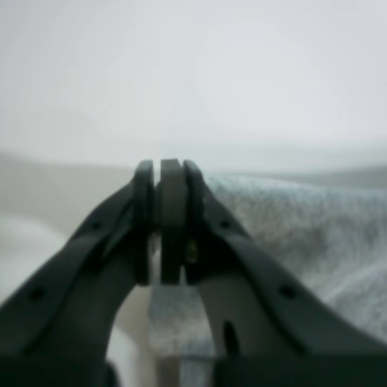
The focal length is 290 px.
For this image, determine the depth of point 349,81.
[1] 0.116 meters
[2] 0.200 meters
2
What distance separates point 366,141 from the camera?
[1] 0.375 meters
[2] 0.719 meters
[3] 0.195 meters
3
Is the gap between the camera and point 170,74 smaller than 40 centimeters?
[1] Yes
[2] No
1
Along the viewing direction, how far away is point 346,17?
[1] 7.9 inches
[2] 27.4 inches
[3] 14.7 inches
1
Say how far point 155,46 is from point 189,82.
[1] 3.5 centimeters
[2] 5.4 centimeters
1
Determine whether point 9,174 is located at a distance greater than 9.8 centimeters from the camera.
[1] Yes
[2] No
1
